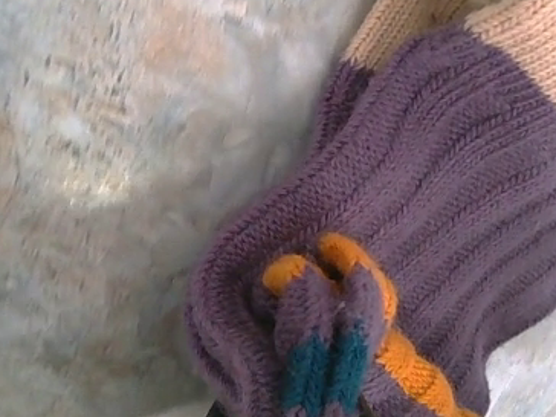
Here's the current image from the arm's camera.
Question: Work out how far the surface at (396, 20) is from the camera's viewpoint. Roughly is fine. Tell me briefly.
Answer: 10 cm or so.

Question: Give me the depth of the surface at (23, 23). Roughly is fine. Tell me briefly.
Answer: 7 cm, roughly.

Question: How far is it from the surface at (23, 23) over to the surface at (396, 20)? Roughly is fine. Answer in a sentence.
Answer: It's about 6 cm.

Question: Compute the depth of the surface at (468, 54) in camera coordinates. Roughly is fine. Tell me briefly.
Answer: Approximately 9 cm.

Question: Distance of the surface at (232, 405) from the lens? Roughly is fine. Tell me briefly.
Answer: Looks like 8 cm.

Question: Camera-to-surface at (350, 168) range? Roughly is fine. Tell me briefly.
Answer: Depth: 9 cm.

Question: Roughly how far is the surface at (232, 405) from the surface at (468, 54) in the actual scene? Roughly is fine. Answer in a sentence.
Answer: I get 6 cm.

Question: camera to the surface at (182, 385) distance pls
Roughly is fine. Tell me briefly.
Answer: About 10 cm from the camera.

